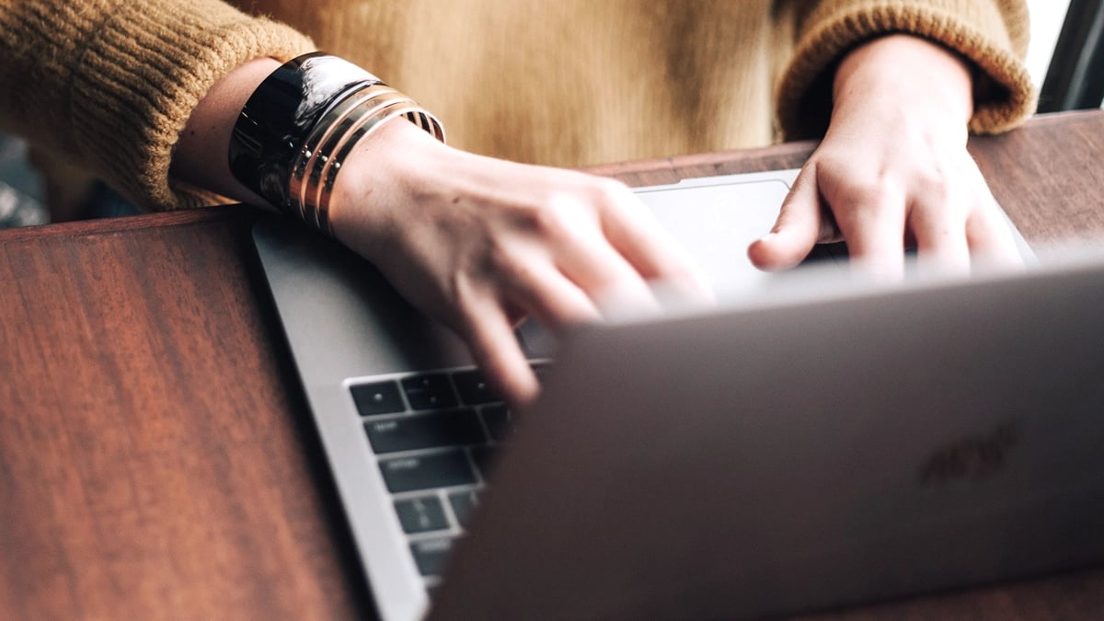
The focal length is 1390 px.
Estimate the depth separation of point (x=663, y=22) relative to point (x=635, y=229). 27.0 centimeters.
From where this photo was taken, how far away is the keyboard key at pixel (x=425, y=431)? 46.5 centimeters.
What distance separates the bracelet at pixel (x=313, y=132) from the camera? 54.5 centimeters.
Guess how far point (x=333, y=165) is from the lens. 54.6 centimeters.
